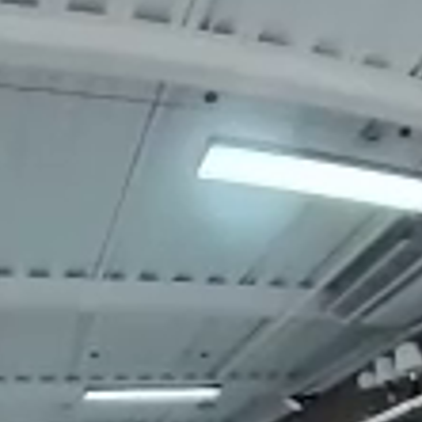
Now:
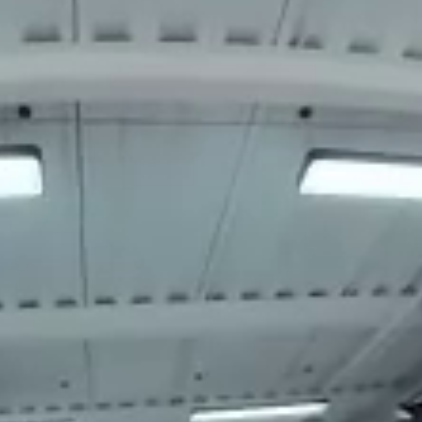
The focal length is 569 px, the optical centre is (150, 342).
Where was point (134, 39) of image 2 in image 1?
[42, 6]
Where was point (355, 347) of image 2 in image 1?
[249, 336]
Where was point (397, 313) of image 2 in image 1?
[292, 305]
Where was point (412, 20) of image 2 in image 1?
[324, 16]
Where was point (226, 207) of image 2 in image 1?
[127, 186]
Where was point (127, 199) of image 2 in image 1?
[26, 170]
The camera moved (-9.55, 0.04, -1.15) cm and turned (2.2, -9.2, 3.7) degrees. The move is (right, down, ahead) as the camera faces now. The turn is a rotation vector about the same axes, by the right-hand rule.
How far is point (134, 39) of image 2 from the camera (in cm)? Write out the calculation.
Same point in image 1: (42, 6)
Lens distortion: too large to triangulate
Depth by eye ≈ 189.6 cm
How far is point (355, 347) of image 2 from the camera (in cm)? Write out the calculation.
Same point in image 1: (249, 336)
Lens distortion: too large to triangulate
Depth by eye ≈ 458.7 cm
